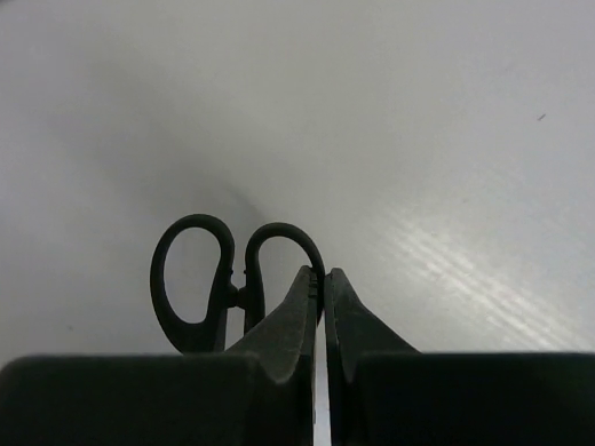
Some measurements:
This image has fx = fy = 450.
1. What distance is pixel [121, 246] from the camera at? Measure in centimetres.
21.6cm
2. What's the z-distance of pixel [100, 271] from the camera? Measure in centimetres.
21.7cm
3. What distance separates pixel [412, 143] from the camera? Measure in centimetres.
20.9cm
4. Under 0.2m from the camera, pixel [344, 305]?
yes
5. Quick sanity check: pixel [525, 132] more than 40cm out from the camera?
no
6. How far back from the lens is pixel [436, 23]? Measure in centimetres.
20.8cm
